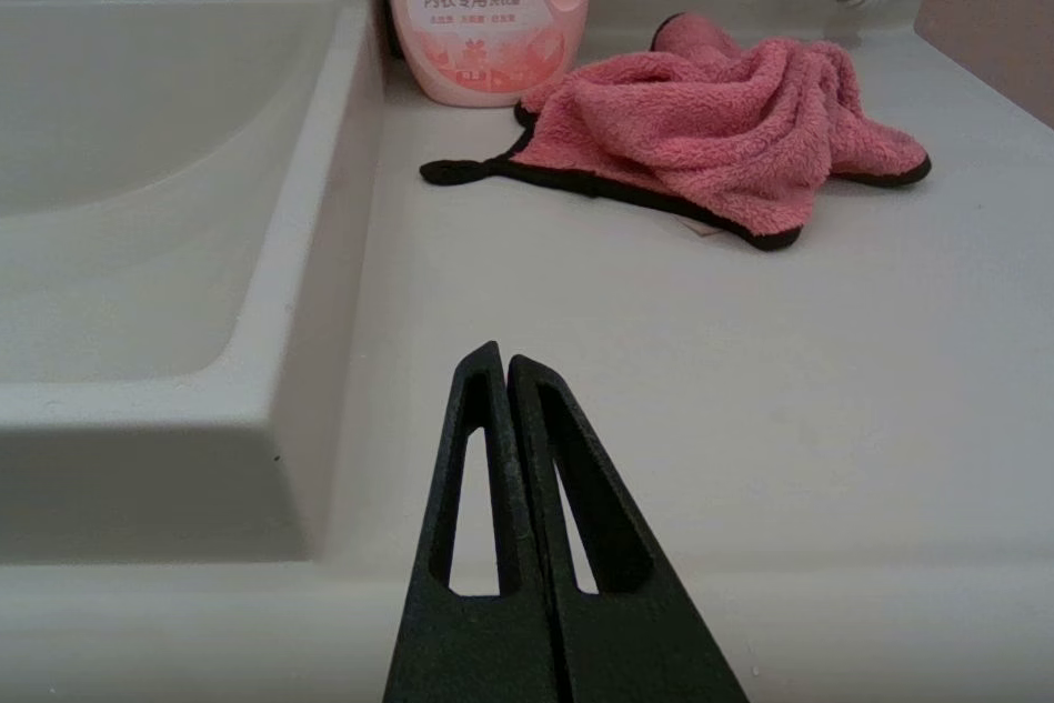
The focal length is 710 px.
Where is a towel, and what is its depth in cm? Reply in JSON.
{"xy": [723, 127], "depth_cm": 30.0}
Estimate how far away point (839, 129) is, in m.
0.31
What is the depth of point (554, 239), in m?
0.31
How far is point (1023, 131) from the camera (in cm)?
37.5
